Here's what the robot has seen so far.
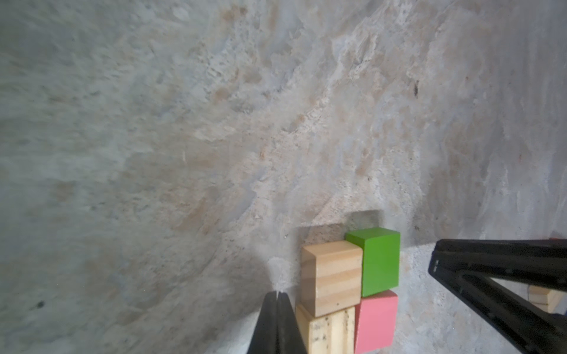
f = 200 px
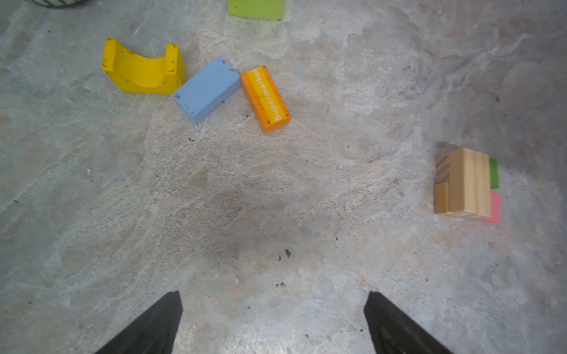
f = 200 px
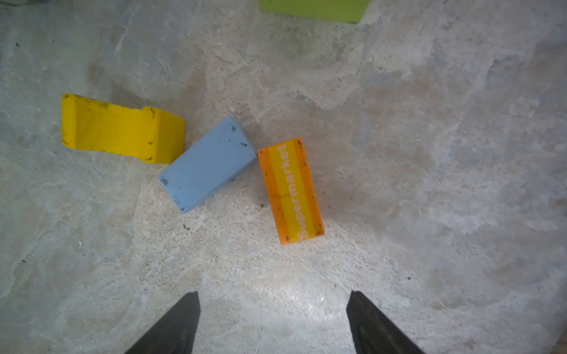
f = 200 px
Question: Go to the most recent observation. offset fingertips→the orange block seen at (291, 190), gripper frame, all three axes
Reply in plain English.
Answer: Looks like 1 centimeter to the right, 3 centimeters up and 5 centimeters forward.

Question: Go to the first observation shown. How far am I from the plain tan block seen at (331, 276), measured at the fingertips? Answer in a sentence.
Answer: The gap is 3 centimeters.

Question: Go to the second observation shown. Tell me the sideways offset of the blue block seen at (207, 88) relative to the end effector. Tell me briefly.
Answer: 6 centimeters to the left.

